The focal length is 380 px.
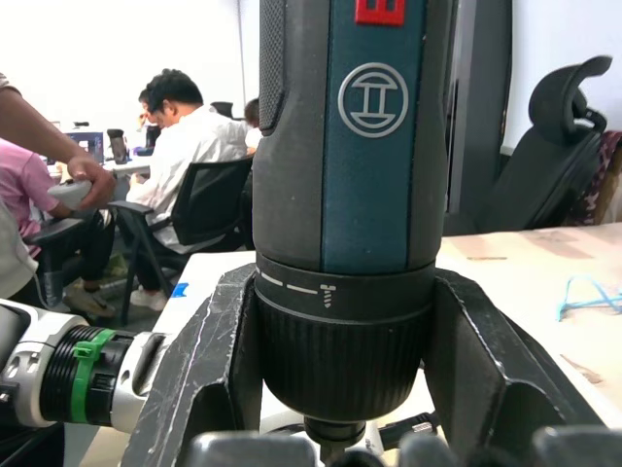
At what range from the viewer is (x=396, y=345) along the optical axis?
75 millimetres

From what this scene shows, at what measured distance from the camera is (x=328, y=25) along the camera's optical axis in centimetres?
6.2

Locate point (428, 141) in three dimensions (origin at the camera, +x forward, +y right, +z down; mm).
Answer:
(67, 20, -15)

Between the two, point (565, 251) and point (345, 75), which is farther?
point (565, 251)

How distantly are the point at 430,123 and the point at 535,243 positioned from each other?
26.65 inches

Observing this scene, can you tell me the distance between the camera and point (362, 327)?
71 millimetres

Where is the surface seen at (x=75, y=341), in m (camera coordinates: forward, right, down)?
(0.223, -0.140, 0.066)

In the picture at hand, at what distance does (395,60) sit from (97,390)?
0.760 ft

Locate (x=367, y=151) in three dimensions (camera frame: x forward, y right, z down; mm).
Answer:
(65, 9, -13)

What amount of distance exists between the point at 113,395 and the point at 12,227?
65.0 cm

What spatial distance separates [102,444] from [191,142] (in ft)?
4.471

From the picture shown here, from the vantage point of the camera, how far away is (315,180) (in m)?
0.067

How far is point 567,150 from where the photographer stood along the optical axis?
76.2 cm

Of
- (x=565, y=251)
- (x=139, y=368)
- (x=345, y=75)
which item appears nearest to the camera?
(x=345, y=75)

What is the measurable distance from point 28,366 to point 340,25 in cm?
24.1

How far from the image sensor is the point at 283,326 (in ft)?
0.245

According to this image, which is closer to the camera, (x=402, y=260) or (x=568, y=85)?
(x=402, y=260)

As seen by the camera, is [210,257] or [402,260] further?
[210,257]

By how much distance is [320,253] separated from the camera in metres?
0.068

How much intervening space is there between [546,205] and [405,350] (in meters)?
0.795

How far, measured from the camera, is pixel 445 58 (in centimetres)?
6.6

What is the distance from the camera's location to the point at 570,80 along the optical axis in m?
0.770

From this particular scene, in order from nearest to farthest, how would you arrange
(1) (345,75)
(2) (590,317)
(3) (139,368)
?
(1) (345,75) → (3) (139,368) → (2) (590,317)
